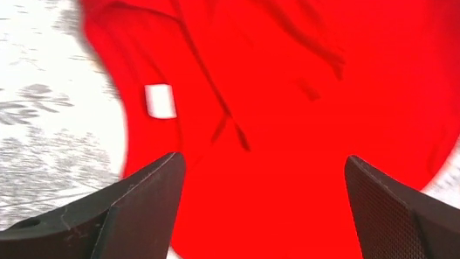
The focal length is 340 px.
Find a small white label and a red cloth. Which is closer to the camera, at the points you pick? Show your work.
Small white label: pixel (160, 99), depth ≈ 26.2 cm
Red cloth: pixel (315, 35), depth ≈ 35.5 cm
Compare the depths: 26.2 < 35.5
Closer: small white label
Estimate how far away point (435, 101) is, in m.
0.50
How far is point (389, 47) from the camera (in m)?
0.43
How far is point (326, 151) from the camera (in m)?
0.38
